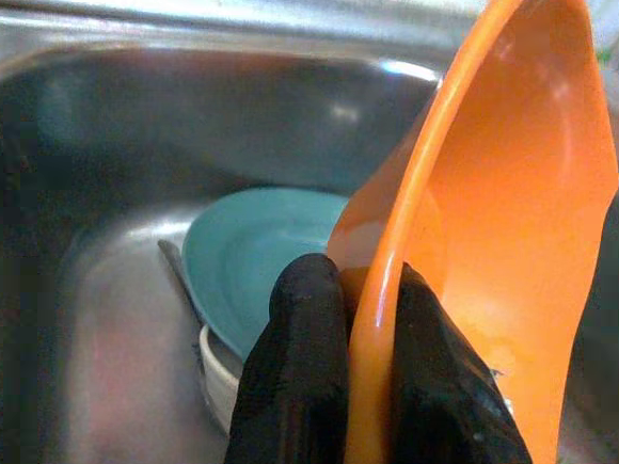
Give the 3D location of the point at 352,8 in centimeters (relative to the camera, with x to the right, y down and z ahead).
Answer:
(3.7, -19.2, 37.0)

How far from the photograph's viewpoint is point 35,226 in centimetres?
25.0

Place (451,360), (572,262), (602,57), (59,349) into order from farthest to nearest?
(602,57), (59,349), (572,262), (451,360)

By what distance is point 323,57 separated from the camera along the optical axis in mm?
313

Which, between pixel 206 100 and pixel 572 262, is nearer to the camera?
pixel 572 262

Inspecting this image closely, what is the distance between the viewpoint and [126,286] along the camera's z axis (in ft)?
0.963

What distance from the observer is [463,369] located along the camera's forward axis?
0.061 m

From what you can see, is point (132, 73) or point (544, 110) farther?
point (132, 73)

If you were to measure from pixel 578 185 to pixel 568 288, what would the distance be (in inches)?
1.83

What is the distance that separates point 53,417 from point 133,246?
4.96 inches

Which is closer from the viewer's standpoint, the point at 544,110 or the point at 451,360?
the point at 451,360

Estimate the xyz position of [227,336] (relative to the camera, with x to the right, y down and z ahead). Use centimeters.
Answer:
(-4.7, 6.1, 24.6)

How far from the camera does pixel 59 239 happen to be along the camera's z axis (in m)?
0.272

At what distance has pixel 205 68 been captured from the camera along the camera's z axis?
286 mm

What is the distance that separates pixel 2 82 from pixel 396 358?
0.247 meters

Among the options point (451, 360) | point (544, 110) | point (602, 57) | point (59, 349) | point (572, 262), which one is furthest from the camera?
point (602, 57)

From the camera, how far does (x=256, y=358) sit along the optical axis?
2.58 inches

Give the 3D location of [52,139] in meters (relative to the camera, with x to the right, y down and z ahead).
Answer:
(-0.146, -0.053, 0.245)

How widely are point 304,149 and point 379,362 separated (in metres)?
0.298

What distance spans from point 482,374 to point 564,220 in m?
0.152

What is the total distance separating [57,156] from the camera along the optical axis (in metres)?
0.251

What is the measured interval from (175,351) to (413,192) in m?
0.240

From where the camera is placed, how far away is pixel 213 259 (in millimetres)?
295
